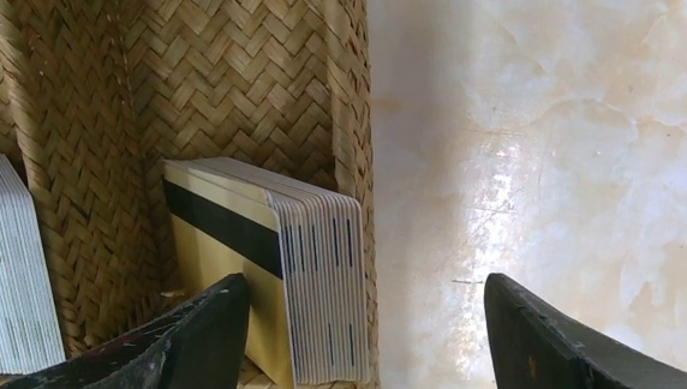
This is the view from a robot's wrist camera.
Taking depth into account, the spot at pixel [635, 66] and the spot at pixel [441, 0] are 7.3 cm apart.
In camera coordinates, the spot at pixel [429, 155] has a depth of 19.2 cm.
The spot at pixel [220, 375] appears at a camera distance of 11.9 cm.
Taking depth into account, the spot at pixel [358, 323] and the spot at pixel [232, 58] are 10.4 cm apart.
The spot at pixel [441, 0] has a depth from the camera of 17.7 cm.
Looking through the camera, the spot at pixel [635, 66] is about 17.7 cm away.
The spot at pixel [400, 324] lies at roughly 21.1 cm from the camera.
Measured in 3D, the distance from the spot at pixel [400, 324] to the spot at pixel [429, 155] is 7.1 cm.
